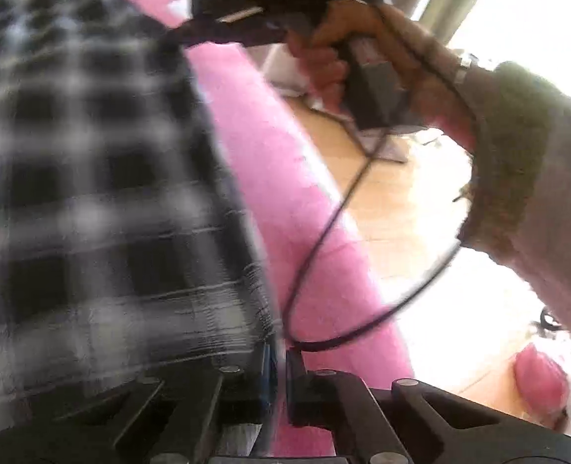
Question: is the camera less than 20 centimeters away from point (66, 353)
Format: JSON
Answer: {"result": true}

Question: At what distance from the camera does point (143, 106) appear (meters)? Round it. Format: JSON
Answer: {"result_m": 0.22}

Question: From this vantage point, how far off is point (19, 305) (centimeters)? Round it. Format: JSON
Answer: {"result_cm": 12}

